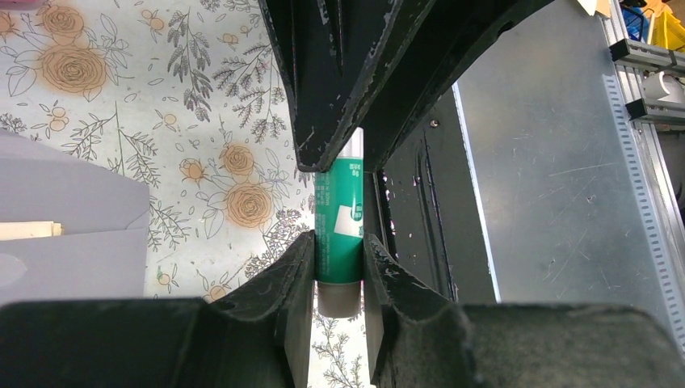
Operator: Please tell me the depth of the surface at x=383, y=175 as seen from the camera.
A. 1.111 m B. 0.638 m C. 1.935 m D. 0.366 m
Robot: D.
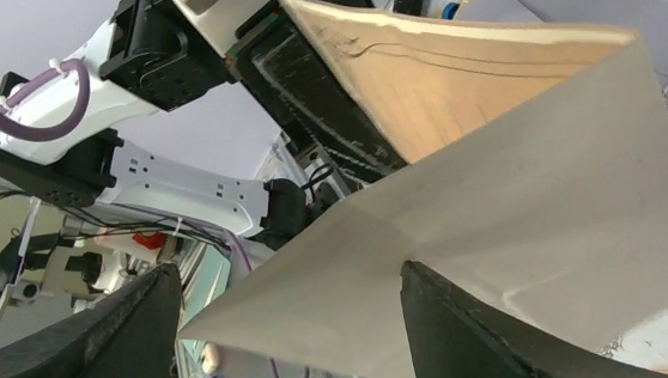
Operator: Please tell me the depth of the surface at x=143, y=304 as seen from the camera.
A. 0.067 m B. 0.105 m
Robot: B.
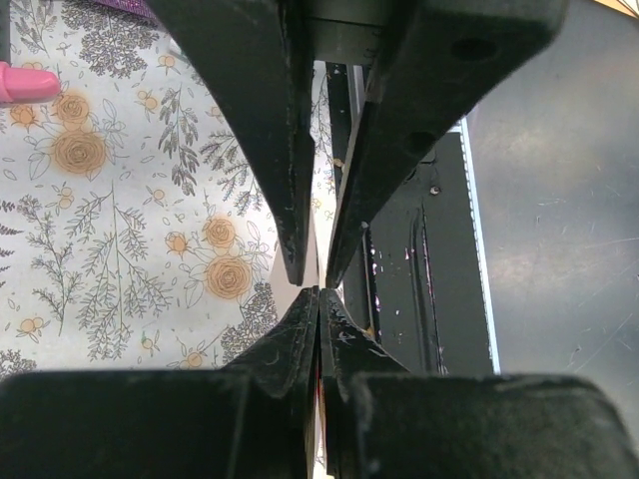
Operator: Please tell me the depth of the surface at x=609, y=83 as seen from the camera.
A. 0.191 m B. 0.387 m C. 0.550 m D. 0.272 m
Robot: C.
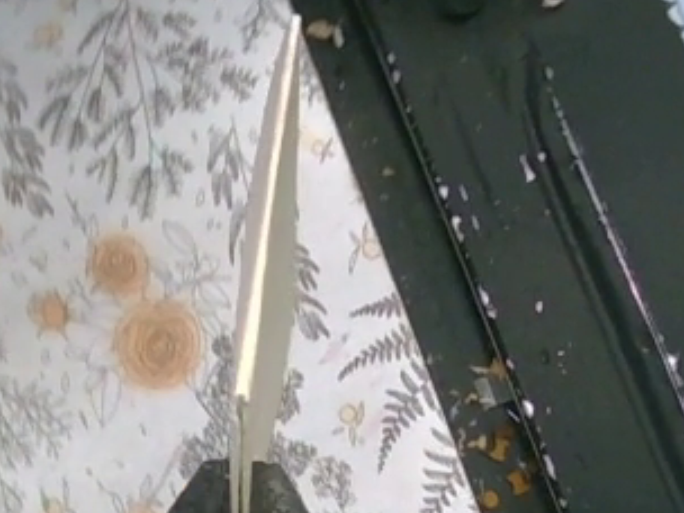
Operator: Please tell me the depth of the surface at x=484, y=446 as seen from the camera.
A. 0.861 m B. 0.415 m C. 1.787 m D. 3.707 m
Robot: B.
